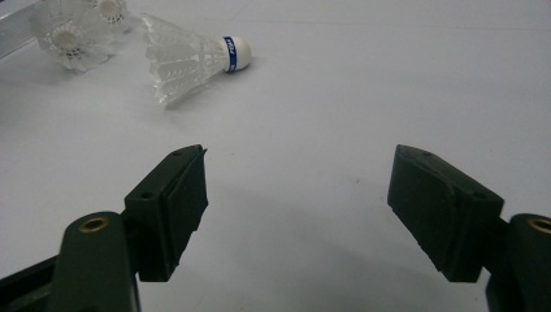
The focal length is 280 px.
[request] If I'm looking through this camera, how far away is the surface at x=439, y=152?
[A] 9 inches
[B] 15 inches
[C] 6 inches
[D] 4 inches
[reply] [C] 6 inches
[request] Along the optical axis, what's the offset from the surface at x=230, y=131 to the surface at x=372, y=44?
[A] 1 inch
[B] 2 inches
[reply] [B] 2 inches
[request] Is it the case that the surface at x=404, y=268 lies farther from the camera than the surface at x=100, y=98?
[A] Yes
[B] No
[reply] [B] No
[request] Which lies at a shorter distance from the camera: the surface at x=89, y=174 or the surface at x=520, y=183?
[A] the surface at x=520, y=183
[B] the surface at x=89, y=174
[reply] [A] the surface at x=520, y=183
[request] The surface at x=439, y=152 to the surface at x=230, y=131, how far?
[A] 10 inches
[B] 5 inches
[reply] [B] 5 inches
[request] Roughly how far is the surface at x=100, y=98 from the surface at x=372, y=44 in the actual scene?
[A] 66 inches
[B] 18 inches
[C] 9 inches
[D] 34 inches
[reply] [C] 9 inches
